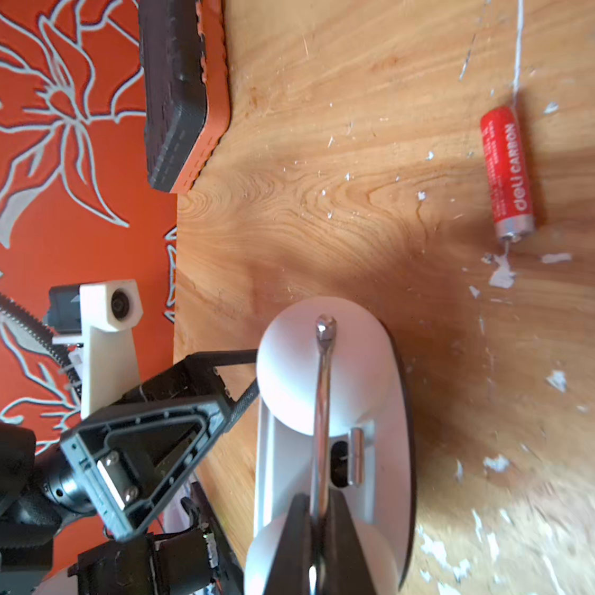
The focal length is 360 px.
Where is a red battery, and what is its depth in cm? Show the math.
Pixel: (501, 133)
Endpoints: (498, 108), (516, 240)
Span in the image = √((516 − 498)² + (240 − 108)²) = 133 px
Physical span ≈ 4.8 cm
Depth = focal length × physical span ÷ span in the image = 360 × 4.8 ÷ 133 = 13.0 cm
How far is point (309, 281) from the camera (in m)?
0.273
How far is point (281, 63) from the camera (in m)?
0.301
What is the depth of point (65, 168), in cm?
55.0
